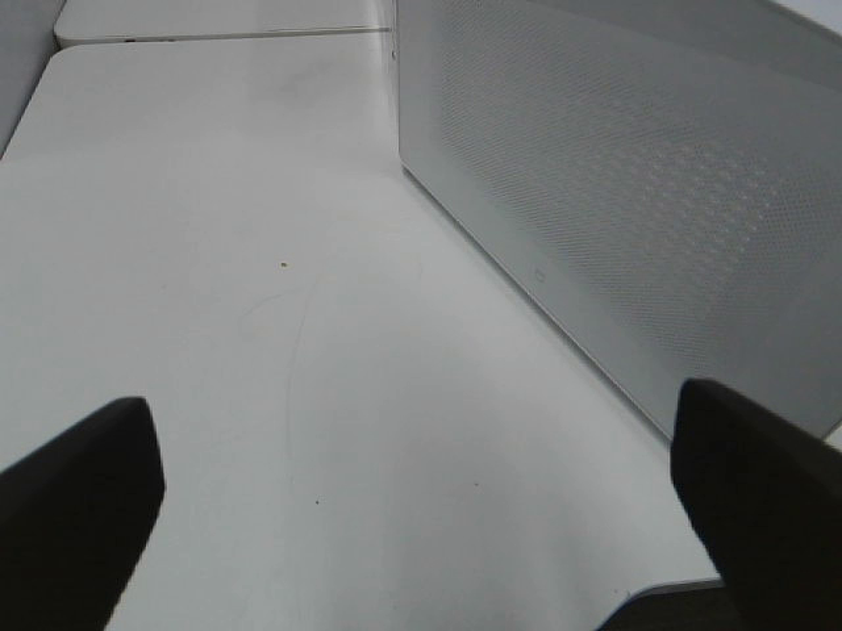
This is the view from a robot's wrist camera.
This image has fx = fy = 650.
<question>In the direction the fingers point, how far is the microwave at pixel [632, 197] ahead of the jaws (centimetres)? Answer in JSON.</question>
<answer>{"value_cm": 20.9}</answer>
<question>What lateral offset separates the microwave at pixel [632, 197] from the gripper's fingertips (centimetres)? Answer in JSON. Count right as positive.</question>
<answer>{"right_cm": 10.7}</answer>
